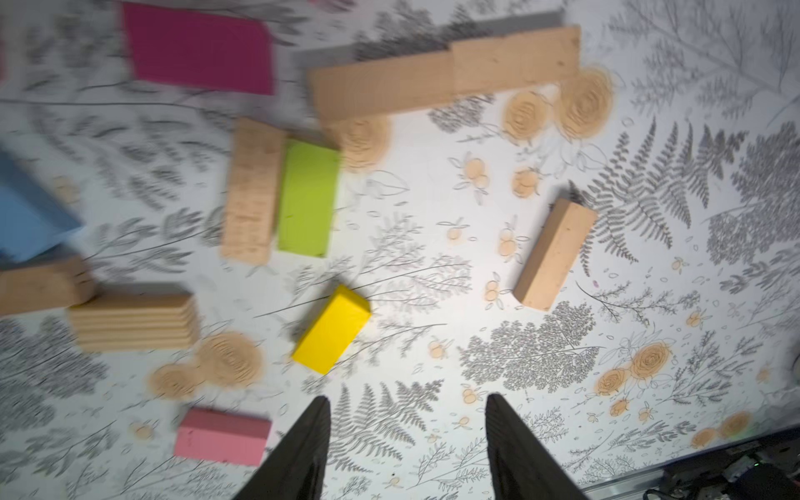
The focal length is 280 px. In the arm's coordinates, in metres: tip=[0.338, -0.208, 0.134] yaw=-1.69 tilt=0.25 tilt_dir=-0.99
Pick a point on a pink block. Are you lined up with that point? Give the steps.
Pink block: pixel (193, 49)
Going straight down, the gripper lands at: (374, 276)
Error right in the picture ~ -0.081 m
Error up in the picture ~ 0.121 m
Picture right, in the arm's axes = (cos(yaw), sin(yaw)) = (cos(-1.69), sin(-1.69)) = (-0.119, -0.993)
Picture up, in the arm's axes = (-sin(yaw), cos(yaw)) = (0.993, -0.119)
Move = error right * picture right + error up * picture up = -0.081 * (-0.119, -0.993) + 0.121 * (0.993, -0.119) = (0.130, 0.066) m
New position = tip + move = (0.338, -0.208) + (0.130, 0.066) = (0.468, -0.142) m
Length of the move = sqrt(0.130**2 + 0.066**2) = 0.146 m
Lined up (within 0.02 m)? 0.146 >= 0.02, so no
